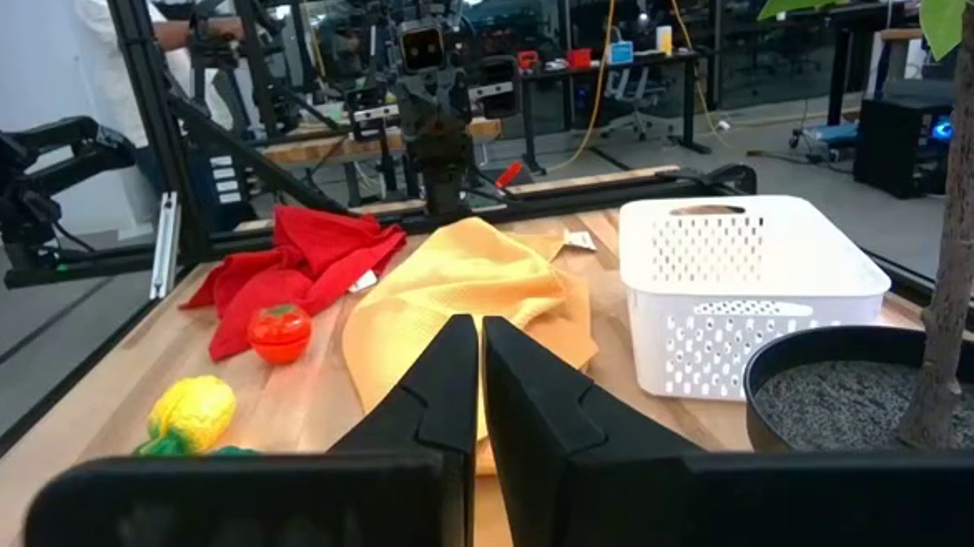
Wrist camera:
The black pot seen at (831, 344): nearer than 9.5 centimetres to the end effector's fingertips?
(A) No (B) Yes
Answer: A
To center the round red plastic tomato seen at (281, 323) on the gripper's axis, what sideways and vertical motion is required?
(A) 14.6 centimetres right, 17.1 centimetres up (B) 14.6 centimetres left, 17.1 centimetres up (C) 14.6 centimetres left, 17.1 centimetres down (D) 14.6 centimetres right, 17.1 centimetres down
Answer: C
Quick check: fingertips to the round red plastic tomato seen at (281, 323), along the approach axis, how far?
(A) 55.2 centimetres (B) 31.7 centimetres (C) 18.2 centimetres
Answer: B
